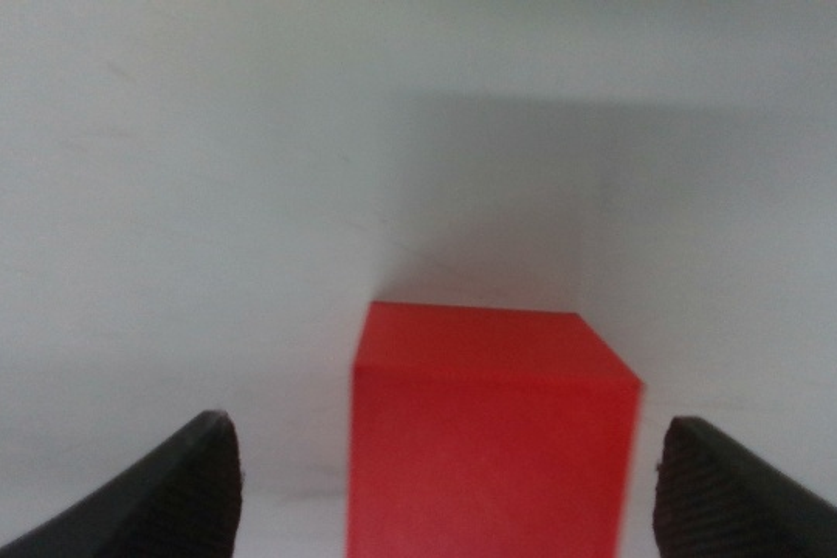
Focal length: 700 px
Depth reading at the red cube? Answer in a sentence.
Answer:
The image puts the red cube at a depth of 11 cm.
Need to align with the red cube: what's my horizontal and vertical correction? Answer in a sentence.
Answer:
Centering the claw on the red cube means moving it 1 cm to the right and 1 cm up.
